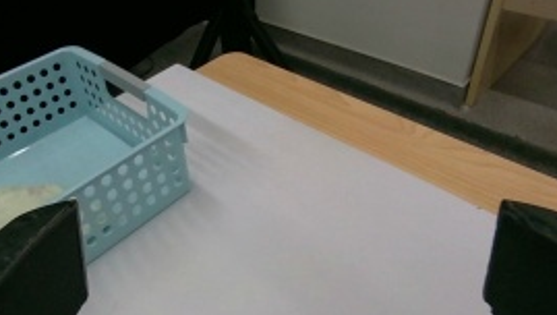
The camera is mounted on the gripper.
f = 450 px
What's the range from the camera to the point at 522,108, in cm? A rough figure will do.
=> approx. 144 cm
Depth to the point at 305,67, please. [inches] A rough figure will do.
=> approx. 67 in
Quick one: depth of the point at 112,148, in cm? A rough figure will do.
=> approx. 46 cm
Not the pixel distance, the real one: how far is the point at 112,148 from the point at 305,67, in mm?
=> approx. 1320 mm
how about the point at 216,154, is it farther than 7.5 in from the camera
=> yep
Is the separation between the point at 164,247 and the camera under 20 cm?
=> nope
